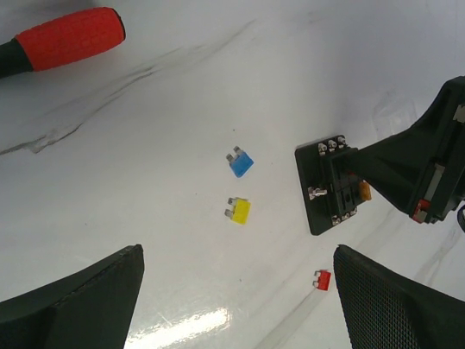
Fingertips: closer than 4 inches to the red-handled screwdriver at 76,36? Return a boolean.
false
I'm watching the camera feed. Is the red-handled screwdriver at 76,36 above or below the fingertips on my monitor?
above
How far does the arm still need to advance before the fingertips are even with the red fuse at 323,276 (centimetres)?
8.3 centimetres
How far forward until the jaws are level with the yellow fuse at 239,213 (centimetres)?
9.0 centimetres
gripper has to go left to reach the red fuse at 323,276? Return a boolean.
false
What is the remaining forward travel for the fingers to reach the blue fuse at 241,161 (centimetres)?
12.1 centimetres
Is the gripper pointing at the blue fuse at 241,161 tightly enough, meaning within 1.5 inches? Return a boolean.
false
